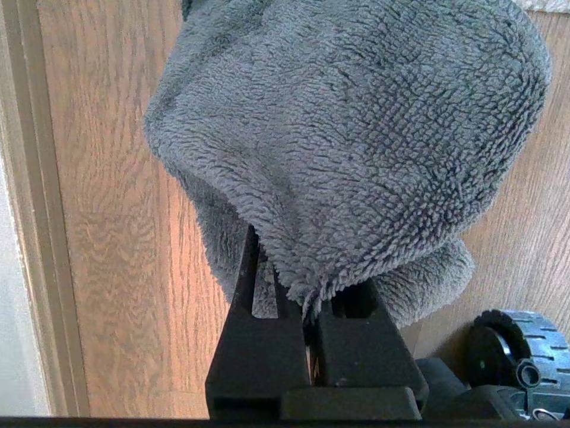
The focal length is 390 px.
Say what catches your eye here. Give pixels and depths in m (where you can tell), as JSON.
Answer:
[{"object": "skirting board", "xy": [29, 208], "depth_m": 0.403}, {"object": "cloth", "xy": [345, 137]}]

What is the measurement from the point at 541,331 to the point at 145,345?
0.517m

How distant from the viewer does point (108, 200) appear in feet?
1.536

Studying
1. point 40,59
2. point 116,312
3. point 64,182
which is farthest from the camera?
point 116,312

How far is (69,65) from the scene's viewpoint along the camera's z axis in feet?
1.336

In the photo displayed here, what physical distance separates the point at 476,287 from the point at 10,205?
582 mm

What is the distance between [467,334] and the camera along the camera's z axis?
1.865 feet

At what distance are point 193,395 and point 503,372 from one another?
430 millimetres

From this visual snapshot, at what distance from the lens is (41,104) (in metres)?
0.406

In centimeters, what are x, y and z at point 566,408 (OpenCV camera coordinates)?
(26.8, 18.5, 38.0)

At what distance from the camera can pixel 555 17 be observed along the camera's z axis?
421 mm

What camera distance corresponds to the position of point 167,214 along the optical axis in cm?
48.1

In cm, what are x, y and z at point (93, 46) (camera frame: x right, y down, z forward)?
(-20.5, -17.9, 40.3)

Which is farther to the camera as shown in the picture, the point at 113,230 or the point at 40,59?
the point at 113,230

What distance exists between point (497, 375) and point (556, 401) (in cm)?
9.0

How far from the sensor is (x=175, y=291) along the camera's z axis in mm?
523

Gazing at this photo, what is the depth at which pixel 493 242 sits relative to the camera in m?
0.521

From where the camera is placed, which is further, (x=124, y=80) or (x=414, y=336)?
(x=414, y=336)
